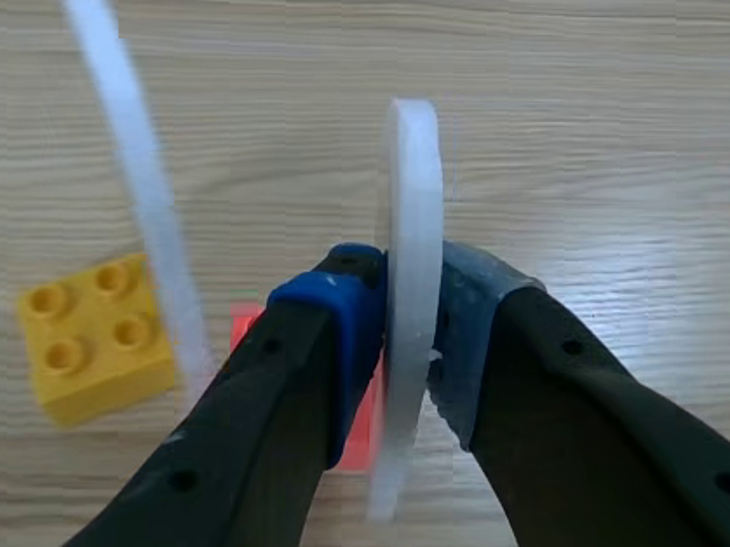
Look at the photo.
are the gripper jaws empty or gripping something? gripping something
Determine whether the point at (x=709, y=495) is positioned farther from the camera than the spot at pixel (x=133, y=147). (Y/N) N
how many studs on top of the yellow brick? four studs
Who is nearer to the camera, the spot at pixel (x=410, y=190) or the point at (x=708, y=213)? the spot at pixel (x=410, y=190)
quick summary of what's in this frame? A dark gripper with blue pads holds a thin white piece over a wood-grain surface, with a yellow toy brick, a red object and another white strip nearby.
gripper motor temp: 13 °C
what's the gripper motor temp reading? 13 °C
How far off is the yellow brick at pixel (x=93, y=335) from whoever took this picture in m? 0.162 metres
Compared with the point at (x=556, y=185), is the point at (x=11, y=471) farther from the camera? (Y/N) N
